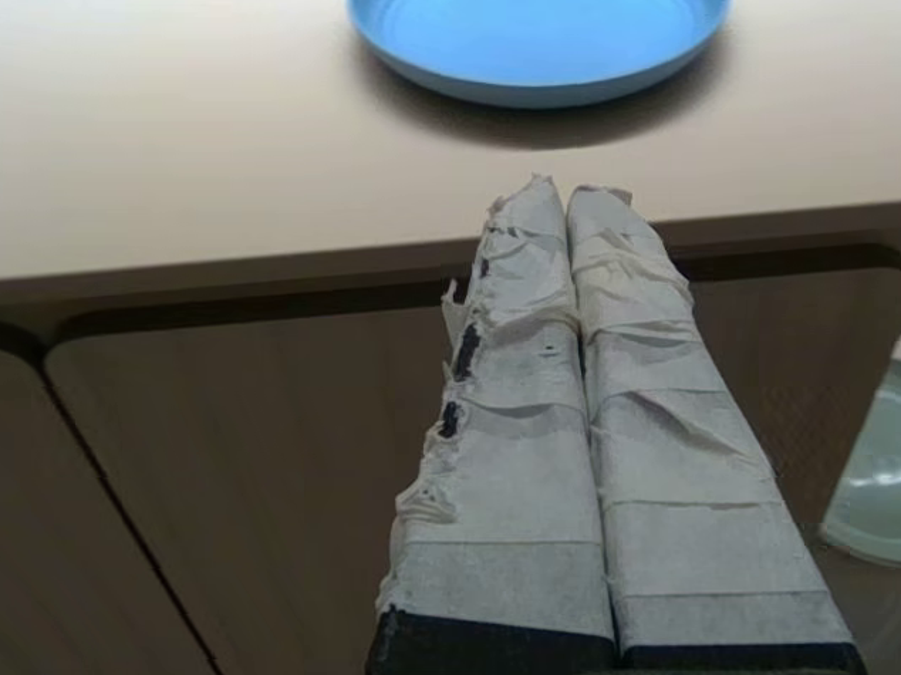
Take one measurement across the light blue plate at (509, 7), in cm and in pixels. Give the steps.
True span: about 19.6 cm
Endpoints: (347, 7), (731, 7)
Apparent span = 731 - 347 = 384 px
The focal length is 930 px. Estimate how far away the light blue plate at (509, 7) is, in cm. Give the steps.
Distance from the camera = focal length * true span / apparent span = 930 * 19.6 / 384 = 47.5 cm
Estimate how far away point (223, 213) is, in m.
0.402
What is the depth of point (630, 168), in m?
0.412
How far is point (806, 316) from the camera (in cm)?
43.1
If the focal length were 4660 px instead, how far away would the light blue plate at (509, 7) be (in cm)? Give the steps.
Distance from the camera = focal length * true span / apparent span = 4660 * 19.6 / 384 = 237.9 cm
